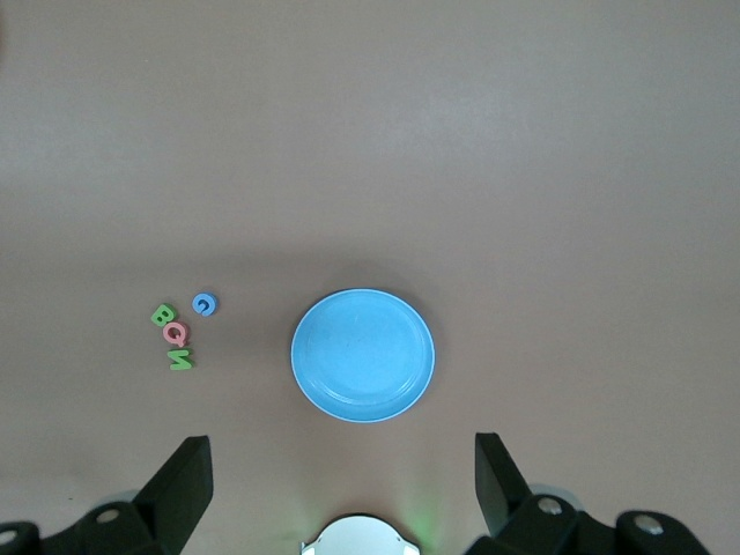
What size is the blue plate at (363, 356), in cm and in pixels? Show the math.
Physical span ≈ 19.9 cm
Edge pixels: (290, 356), (435, 356)
Apparent span = 435 − 290 = 145 px
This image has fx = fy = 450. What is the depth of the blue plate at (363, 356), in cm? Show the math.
Depth = focal length × physical span / apparent span = 450 × 19.9 / 145 = 61.8 cm
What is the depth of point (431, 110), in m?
0.567
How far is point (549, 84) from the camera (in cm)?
55.7
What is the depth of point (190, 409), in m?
0.666
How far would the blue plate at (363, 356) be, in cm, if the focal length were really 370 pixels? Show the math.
Depth = focal length × physical span / apparent span = 370 × 19.9 / 145 = 50.8 cm
